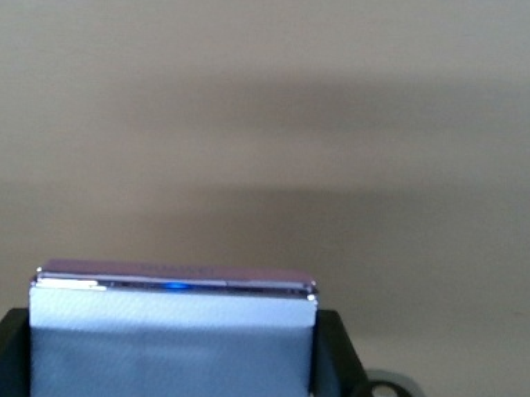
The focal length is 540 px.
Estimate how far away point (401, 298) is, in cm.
32.3
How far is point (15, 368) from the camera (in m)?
0.135
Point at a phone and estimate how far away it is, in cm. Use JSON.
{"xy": [165, 364], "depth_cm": 13.6}
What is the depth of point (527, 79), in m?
0.296
